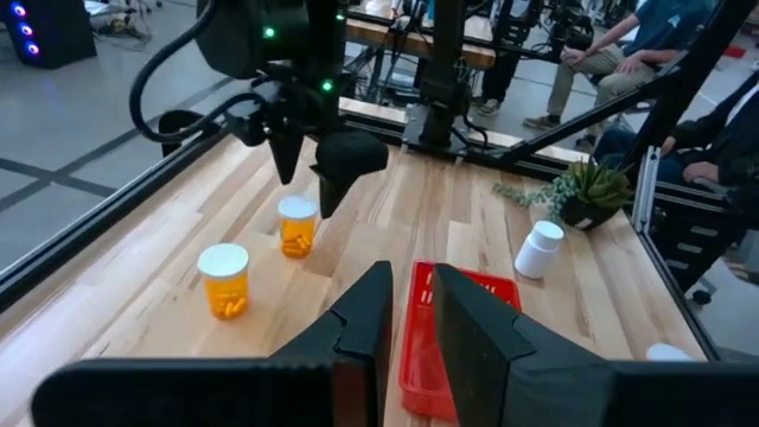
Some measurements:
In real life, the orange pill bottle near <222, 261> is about 3 inches long.
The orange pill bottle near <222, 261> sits 14 inches from the camera.
